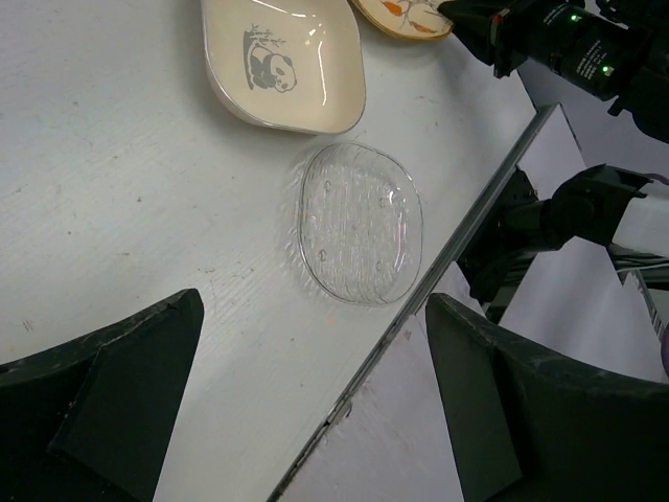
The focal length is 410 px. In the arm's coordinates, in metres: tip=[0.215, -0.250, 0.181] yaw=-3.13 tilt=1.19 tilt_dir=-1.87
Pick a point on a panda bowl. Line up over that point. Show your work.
Panda bowl: pixel (284, 58)
Where the gripper would land: (175, 316)
Error right in the picture ~ 0.074 m
Error up in the picture ~ 0.223 m
Picture right, in the arm's axes = (cos(yaw), sin(yaw)) = (cos(-3.13), sin(-3.13)) = (-1.000, -0.012)
Picture up, in the arm's axes = (-sin(yaw), cos(yaw)) = (0.012, -1.000)
Move = error right * picture right + error up * picture up = 0.074 * (-1.000, -0.012) + 0.223 * (0.012, -1.000) = (-0.071, -0.224) m
Goal = tip + move = (0.215, -0.250) + (-0.071, -0.224) = (0.144, -0.474) m
Distance to move = sqrt((-0.071)**2 + (-0.224)**2) = 0.235 m
Lined up before the move (within 0.02 m)? 0.235 >= 0.02, so no
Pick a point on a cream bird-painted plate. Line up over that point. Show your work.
Cream bird-painted plate: pixel (414, 20)
Where the gripper would land: (175, 316)
Error right in the picture ~ 0.224 m
Error up in the picture ~ 0.326 m
Picture right, in the arm's axes = (cos(yaw), sin(yaw)) = (cos(-3.13), sin(-3.13)) = (-1.000, -0.012)
Picture up, in the arm's axes = (-sin(yaw), cos(yaw)) = (0.012, -1.000)
Move = error right * picture right + error up * picture up = 0.224 * (-1.000, -0.012) + 0.326 * (0.012, -1.000) = (-0.220, -0.329) m
Goal = tip + move = (0.215, -0.250) + (-0.220, -0.329) = (-0.005, -0.579) m
Distance to move = sqrt((-0.220)**2 + (-0.329)**2) = 0.396 m
Lined up before the move (within 0.02 m)? 0.396 >= 0.02, so no
